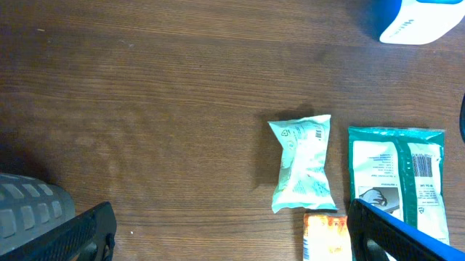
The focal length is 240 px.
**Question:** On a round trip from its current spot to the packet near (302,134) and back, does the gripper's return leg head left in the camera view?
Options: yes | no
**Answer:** yes

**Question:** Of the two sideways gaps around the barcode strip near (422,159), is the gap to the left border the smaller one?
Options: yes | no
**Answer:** no

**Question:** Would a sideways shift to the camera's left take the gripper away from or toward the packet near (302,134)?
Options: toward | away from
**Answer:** away from

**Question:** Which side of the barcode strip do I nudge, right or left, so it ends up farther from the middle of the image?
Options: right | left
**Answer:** left

